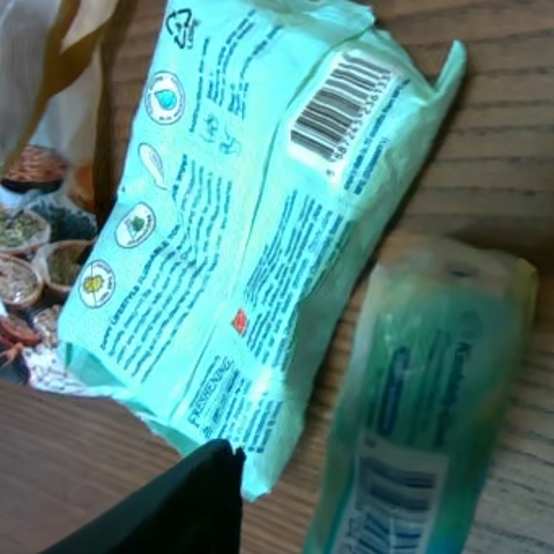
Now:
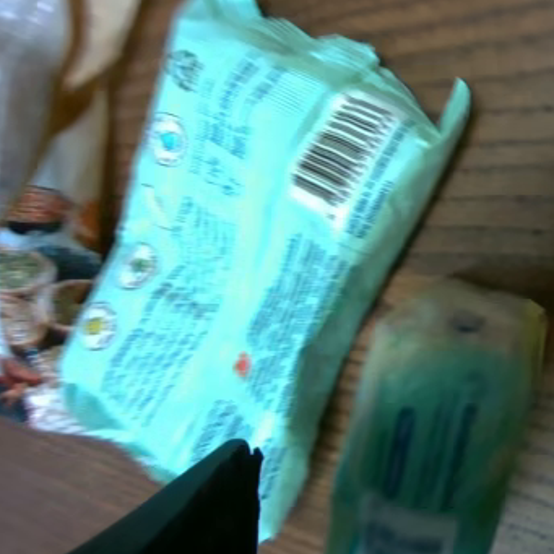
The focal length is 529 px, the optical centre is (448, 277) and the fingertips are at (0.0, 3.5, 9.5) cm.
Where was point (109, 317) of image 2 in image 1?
[106, 275]
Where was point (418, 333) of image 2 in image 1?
[414, 275]
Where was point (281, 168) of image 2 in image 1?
[279, 124]
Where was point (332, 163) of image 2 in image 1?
[329, 119]
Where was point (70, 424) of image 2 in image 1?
[67, 384]
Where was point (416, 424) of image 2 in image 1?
[411, 363]
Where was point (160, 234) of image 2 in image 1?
[156, 193]
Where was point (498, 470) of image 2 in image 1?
[489, 409]
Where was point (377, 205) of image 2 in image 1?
[373, 161]
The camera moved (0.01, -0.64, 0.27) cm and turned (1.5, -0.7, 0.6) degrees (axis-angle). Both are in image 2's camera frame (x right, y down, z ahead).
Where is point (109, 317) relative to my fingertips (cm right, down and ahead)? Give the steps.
Same point in image 1: (106, 275)
Lens distortion: small
Corrected for the turn = (106, 275) rotated by (-1.5, 0.7, -0.6) degrees = (115, 292)
Parallax in y = 292 − 317 = -25 px
Pixels from centre = 292 − 277 = 15 px
Depth = (focal length × move down − pixels from centre × move ahead) ÷ parallax = (529 × (-0.64) − 15 × 0.27) ÷ (-25) = (-338.56 − 4.05) ÷ (-25) = -342.61 ÷ (-25) = 13.7 cm
Right of the camera = (x − centre x) × depth ÷ focal length = (109 − 448) × 13.7 ÷ 529 = -8.8 cm
Down from the camera = (y − centre y) × depth ÷ focal length = (317 − 277) × 13.7 ÷ 529 = 1.0 cm
Offset = (right, down, depth) − fingertips = (-8.8, 1.0, 13.7) − (0.0, 3.5, 9.5) = (-8.8, -2.5, 4.2) cm
Would closing now pinch that exact spot? no
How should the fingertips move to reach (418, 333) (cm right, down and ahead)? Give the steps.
Same point in image 1: (414, 275)
Lens distortion: small
Corrected for the turn = (414, 275) rotated by (-1.5, 0.7, -0.6) degrees = (421, 289)
Parallax in y = 289 − 333 = -44 px
Pixels from centre = 289 − 277 = 12 px
Depth = (focal length × move down − pixels from centre × move ahead) ÷ parallax = (529 × (-0.64) − 12 × 0.27) ÷ (-44) = (-338.56 − 3.24) ÷ (-44) = -341.8 ÷ (-44) = 7.8 cm
Right of the camera = (x − centre x) × depth ÷ focal length = (418 − 448) × 7.8 ÷ 529 = -0.4 cm
Down from the camera = (y − centre y) × depth ÷ focal length = (333 − 277) × 7.8 ÷ 529 = 0.8 cm
Offset = (right, down, depth) − fingertips = (-0.4, 0.8, 7.8) − (0.0, 3.5, 9.5) = (-0.4, -2.7, -1.7) cm
Would closing now pinch that exact spot? no
